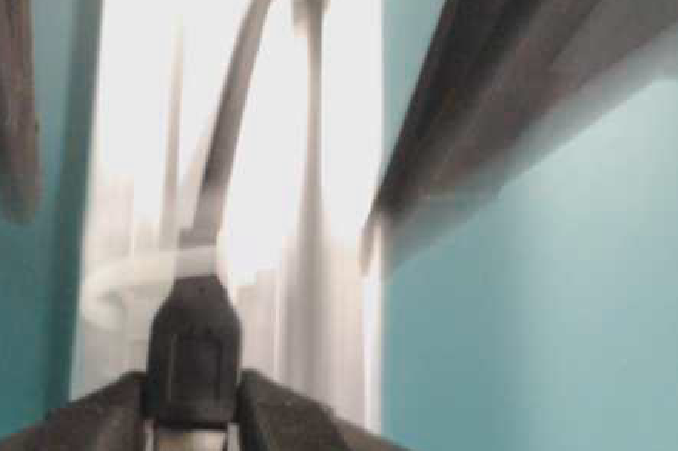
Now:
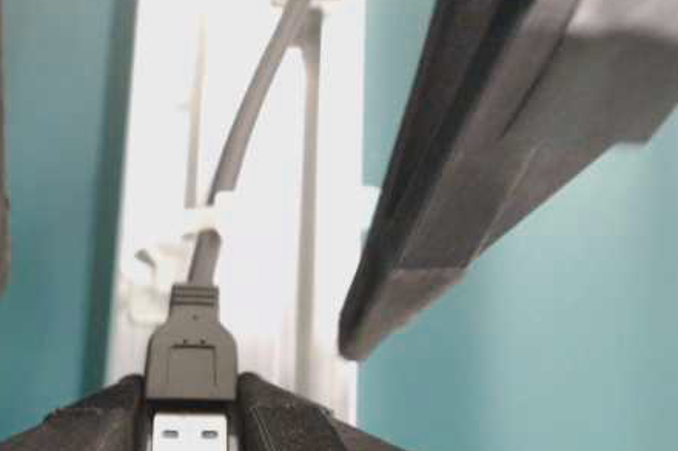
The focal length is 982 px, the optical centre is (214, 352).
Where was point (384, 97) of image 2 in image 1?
[417, 28]
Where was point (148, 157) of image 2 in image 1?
[131, 101]
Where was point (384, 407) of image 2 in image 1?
[417, 407]
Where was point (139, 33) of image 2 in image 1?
out of view
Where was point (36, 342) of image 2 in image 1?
out of view
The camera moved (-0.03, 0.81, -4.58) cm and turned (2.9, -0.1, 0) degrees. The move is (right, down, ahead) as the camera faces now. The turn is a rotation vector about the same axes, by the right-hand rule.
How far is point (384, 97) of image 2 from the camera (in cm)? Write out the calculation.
In image 1: (417, 28)
Lens distortion: small
Without the rotation = (417, 28) rotated by (-2.9, 0.1, 0) degrees = (416, 82)
Disparity in x = 416 - 384 = 32 px
Pixels from centre = 416 - 214 = 202 px
Depth = (focal length * move right - pixels from centre * move ahead) / disparity = (982 * (-0.03) - 202 * (-4.58)) / 32 = (-29.46 - (-925.16)) / 32 = 895.7 / 32 = 28.0 cm
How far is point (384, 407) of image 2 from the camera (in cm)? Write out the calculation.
In image 1: (417, 407)
Lens distortion: small
Without the rotation = (417, 407) rotated by (-2.9, 0.1, 0) degrees = (420, 457)
Disparity in y = 457 - 407 = 50 px
Pixels from centre = 457 - 352 = 105 px
Depth = (focal length * move down - pixels from centre * move ahead) / disparity = (982 * 0.81 - 105 * (-4.58)) / 50 = (795.42 - (-480.9)) / 50 = 1276.32 / 50 = 25.5 cm
